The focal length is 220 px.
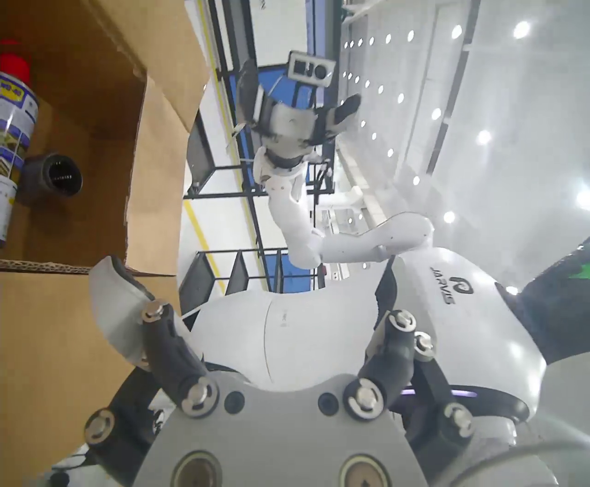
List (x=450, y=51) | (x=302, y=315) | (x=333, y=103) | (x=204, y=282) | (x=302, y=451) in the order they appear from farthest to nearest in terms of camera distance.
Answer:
(x=450, y=51) > (x=204, y=282) > (x=333, y=103) > (x=302, y=315) > (x=302, y=451)

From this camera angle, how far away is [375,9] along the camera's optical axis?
429.5 centimetres

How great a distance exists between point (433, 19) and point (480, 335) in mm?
5858

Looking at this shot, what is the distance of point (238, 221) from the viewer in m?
3.183

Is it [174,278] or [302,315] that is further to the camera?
[302,315]

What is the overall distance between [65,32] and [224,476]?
1.192 feet

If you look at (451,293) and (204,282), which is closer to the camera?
(451,293)

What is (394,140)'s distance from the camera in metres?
5.015

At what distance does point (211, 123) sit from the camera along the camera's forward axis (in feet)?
7.880

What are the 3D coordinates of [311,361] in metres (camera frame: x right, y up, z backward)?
(0.053, -0.209, -0.399)

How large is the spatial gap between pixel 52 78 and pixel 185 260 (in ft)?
5.378

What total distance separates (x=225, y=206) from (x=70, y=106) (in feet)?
8.093

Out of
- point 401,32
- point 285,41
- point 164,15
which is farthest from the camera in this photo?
point 401,32

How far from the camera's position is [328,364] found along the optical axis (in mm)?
385

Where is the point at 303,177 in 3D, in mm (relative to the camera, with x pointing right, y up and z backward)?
(42, 134, -426)

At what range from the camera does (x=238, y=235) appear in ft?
10.336

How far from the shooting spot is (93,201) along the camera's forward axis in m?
0.310

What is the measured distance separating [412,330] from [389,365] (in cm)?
1.8

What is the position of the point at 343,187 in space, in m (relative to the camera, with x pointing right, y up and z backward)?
(1.536, 1.491, -5.535)

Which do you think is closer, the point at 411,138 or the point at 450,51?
the point at 450,51

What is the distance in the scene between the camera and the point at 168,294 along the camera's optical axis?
0.895 ft

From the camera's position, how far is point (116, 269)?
0.287 feet

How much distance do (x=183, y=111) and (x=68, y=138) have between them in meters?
0.164
